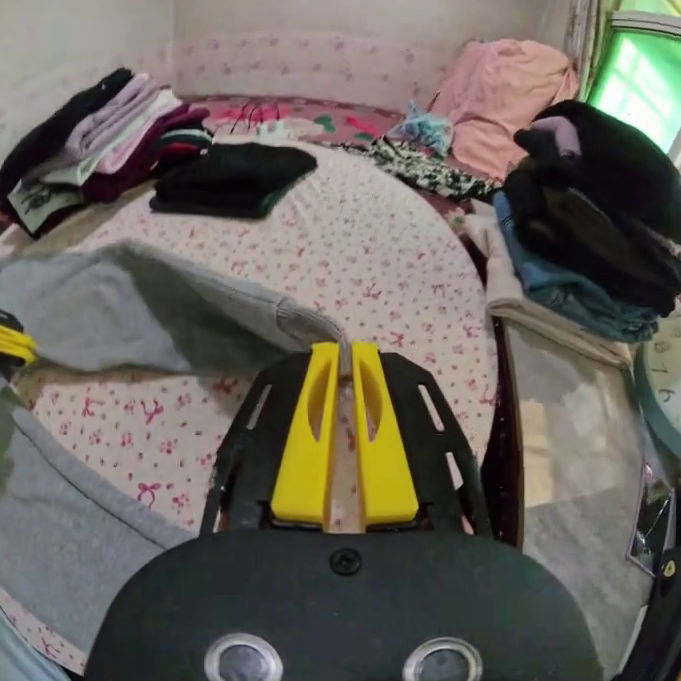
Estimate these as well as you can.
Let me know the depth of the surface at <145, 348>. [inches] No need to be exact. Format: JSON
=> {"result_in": 12}
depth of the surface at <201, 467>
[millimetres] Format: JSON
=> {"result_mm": 253}
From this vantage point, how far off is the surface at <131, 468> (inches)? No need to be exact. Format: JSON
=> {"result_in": 9}
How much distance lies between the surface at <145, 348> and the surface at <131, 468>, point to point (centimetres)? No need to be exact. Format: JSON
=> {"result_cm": 15}
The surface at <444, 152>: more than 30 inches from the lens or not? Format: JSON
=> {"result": true}
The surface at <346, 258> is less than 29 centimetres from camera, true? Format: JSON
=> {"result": false}
